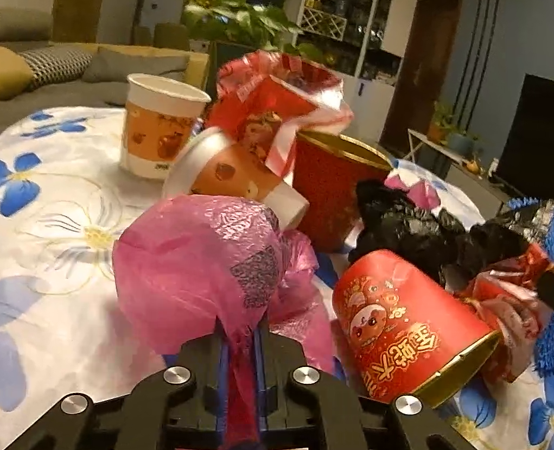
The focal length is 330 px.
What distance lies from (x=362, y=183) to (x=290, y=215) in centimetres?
6.5

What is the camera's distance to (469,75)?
2.535 meters

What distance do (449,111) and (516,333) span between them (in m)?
3.349

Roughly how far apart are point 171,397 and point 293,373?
0.031 meters

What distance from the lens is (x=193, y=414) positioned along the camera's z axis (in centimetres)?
6.6

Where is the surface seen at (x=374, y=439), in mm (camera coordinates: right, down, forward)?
(25, 52, 66)

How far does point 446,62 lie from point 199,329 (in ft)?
12.698

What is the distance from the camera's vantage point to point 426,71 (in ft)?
11.100

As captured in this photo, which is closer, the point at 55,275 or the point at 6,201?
the point at 55,275

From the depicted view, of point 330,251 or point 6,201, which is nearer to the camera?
point 6,201

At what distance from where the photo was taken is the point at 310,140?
0.757 ft

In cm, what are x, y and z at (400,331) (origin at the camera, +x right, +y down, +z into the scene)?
(5.7, 4.7, 13.7)

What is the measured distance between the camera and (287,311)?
0.121 m

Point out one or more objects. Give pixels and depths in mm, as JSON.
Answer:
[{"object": "upright pink bag", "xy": [202, 259], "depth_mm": 104}]

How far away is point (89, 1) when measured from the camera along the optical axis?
7.314 ft

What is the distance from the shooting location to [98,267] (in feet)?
0.552

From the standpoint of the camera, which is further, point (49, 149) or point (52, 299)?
point (49, 149)

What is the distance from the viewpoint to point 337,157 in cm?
22.3
